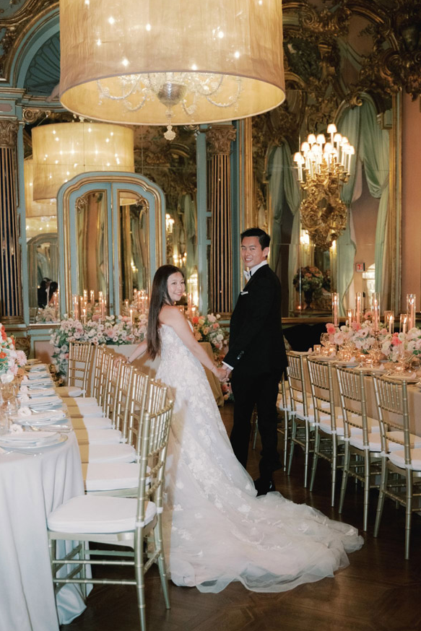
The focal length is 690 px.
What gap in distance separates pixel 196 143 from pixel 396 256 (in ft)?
12.0

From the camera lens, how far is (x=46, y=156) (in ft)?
33.1

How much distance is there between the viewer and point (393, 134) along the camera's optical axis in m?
11.0

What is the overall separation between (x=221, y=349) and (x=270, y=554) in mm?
6055

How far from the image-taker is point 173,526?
4.01 meters

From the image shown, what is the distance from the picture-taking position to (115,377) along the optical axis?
15.7 feet

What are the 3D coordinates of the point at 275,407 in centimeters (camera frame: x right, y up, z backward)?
(49, -69, -513)

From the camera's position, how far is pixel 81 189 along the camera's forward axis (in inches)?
400

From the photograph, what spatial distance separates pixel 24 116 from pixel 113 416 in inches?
257

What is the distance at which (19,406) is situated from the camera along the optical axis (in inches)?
159

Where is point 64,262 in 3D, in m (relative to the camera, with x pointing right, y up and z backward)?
(-2.12, 0.77, -9.99)

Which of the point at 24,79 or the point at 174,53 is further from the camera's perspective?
the point at 24,79

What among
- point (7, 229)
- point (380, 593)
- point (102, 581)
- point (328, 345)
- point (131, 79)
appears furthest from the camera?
point (7, 229)

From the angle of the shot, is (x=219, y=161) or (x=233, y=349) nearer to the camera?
(x=233, y=349)

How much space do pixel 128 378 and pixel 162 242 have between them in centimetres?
615

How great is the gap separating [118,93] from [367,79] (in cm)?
763

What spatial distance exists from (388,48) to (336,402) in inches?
273

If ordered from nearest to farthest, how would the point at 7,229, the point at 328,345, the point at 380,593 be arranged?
the point at 380,593 < the point at 328,345 < the point at 7,229

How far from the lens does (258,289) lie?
5015 millimetres

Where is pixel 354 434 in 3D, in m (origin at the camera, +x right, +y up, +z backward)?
(1.03, -0.86, -4.92)

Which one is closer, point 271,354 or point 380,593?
point 380,593

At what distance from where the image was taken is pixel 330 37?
1083 centimetres

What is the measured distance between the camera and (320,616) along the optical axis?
3236 millimetres
